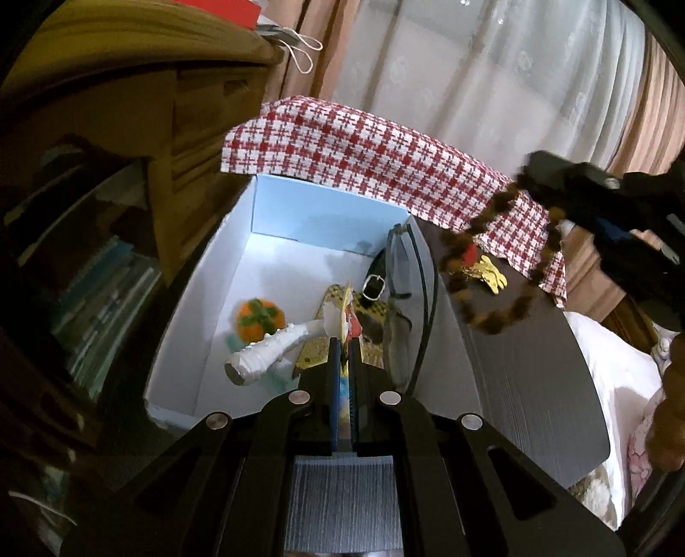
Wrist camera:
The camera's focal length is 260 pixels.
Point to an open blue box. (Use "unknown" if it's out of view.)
x=326, y=212
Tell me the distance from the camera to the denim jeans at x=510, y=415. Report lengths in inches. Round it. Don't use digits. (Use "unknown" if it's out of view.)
unknown
